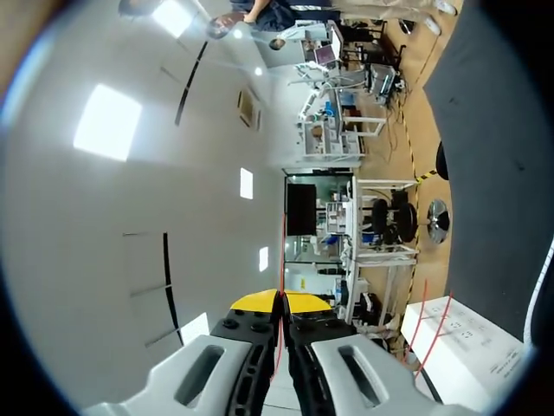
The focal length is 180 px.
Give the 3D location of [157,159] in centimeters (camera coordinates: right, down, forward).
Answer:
(-129.0, -53.8, 151.5)

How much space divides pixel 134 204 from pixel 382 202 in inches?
86.93

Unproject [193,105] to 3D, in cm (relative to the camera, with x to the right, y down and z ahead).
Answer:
(-118.9, -143.5, 194.5)

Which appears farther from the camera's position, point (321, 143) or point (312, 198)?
point (321, 143)

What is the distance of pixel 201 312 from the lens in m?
2.155

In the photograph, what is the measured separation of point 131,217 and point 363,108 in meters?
4.563

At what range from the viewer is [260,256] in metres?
4.585

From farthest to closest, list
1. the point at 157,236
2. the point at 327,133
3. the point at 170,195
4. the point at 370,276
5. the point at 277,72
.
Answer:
the point at 277,72, the point at 327,133, the point at 370,276, the point at 170,195, the point at 157,236

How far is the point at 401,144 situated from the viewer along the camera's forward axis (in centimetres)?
182.3

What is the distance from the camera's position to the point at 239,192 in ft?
11.372

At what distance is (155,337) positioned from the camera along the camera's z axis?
1.257 meters

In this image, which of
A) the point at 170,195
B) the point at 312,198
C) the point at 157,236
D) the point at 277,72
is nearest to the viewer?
the point at 157,236

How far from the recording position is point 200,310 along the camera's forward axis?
7.030 feet

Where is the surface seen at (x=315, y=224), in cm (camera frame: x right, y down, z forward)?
(40.6, 15.6, 217.3)

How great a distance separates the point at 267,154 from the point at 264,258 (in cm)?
284.7

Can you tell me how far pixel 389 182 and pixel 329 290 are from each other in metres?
4.990

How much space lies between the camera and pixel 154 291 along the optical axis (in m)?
1.420

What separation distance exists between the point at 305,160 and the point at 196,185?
318.6cm

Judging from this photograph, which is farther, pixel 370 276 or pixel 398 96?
pixel 370 276

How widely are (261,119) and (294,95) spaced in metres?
1.267

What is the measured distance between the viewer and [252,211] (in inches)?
159.84

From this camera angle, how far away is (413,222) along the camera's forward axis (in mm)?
1086

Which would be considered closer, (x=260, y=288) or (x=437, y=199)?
(x=437, y=199)
